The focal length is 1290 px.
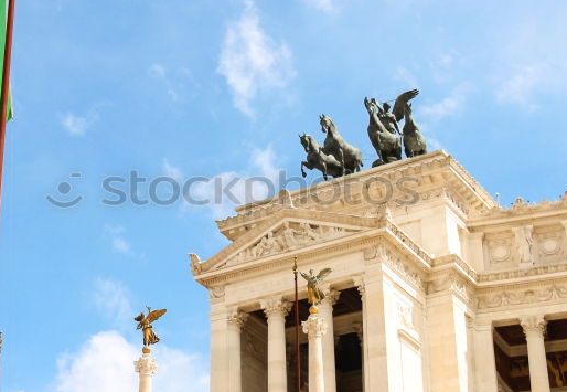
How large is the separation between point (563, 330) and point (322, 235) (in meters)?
13.4

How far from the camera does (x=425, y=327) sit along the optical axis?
54.0 m

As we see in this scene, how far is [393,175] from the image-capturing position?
193 feet

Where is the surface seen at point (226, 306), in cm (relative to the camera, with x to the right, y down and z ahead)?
(-241, 467, 5455)

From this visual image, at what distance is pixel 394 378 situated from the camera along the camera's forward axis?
49655 millimetres

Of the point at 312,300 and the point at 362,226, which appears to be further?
the point at 362,226

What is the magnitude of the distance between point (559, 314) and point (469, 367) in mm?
5008

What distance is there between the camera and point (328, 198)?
2361 inches

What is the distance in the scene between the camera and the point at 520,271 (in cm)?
5699

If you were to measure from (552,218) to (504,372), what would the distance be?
7.67 metres

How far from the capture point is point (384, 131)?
6261 cm

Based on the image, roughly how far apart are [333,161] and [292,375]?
11.6 m

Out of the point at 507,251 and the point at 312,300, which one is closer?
the point at 312,300

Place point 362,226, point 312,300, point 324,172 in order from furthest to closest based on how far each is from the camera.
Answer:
point 324,172 > point 362,226 > point 312,300

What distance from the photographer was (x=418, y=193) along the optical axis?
2281 inches

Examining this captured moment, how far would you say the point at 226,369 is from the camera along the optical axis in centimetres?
5330

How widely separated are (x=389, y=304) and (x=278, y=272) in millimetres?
5293

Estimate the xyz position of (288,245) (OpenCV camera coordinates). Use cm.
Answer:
(20, 207, 5393)

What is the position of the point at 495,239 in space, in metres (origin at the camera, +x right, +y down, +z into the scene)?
(9.66, 1.96, 59.15)

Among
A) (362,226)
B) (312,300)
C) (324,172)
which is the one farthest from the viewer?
(324,172)

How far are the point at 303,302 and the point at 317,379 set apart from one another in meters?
10.2

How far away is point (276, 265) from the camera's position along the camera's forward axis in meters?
53.8
